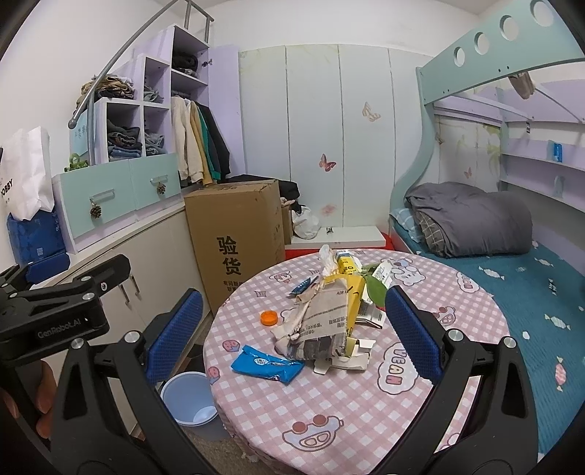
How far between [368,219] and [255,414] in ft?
5.339

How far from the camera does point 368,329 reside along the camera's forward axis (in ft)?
1.070

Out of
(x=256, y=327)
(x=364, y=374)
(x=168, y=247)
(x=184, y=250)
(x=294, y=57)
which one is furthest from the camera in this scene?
(x=294, y=57)

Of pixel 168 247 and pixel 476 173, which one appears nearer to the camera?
pixel 168 247

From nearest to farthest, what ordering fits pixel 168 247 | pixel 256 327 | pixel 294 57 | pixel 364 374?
pixel 364 374, pixel 256 327, pixel 168 247, pixel 294 57

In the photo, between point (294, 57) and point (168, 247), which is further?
point (294, 57)

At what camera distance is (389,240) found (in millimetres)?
1580

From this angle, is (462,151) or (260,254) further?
(462,151)

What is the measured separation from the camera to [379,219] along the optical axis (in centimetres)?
166.1

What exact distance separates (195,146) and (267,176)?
0.632 meters

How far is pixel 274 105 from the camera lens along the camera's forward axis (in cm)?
148.5

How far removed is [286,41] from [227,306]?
180.3 cm

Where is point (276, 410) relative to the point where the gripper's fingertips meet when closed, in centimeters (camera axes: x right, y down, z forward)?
(-2.2, 18.6, 7.2)

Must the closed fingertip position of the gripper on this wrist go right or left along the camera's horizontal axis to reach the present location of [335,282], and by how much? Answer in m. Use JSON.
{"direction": "right", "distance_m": 0.055}

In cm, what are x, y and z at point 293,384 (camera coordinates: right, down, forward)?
(0.0, 20.8, 24.0)

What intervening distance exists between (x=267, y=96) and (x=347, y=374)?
1.696 metres

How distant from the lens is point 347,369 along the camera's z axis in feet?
0.838

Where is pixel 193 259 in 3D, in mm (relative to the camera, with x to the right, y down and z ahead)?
(-555, 193, 1151)

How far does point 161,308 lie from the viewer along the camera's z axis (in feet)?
2.781

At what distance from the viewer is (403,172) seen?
1521 mm

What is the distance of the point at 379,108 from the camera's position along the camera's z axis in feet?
4.596

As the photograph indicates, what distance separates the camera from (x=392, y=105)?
4.509ft

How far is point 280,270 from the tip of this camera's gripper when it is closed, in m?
0.417

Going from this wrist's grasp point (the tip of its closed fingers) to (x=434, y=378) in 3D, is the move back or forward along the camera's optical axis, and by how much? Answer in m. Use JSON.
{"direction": "back", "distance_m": 0.075}

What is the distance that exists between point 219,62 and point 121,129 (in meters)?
1.050

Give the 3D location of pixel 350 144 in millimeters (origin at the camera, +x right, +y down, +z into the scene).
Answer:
(402, -579, 1518)

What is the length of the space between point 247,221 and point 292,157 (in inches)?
30.13
